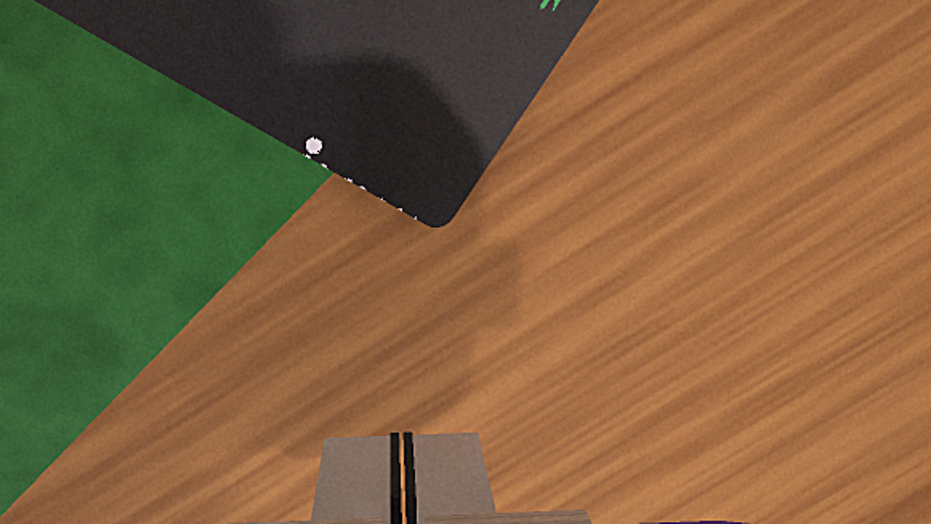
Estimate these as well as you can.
tool tip to the spot at column 2, row 36 along axis: 0.7 cm
the card lateral position vs fingertips: 1.0 cm to the left
TCP delta to the spot at column 875, row 108: 8.3 cm to the right, 6.0 cm up, 2.5 cm forward
horizontal and vertical gripper correction for the spot at column 2, row 36: 5.9 cm to the left, 7.2 cm up
the spot at column 463, row 250 distance (gripper tips): 4.3 cm
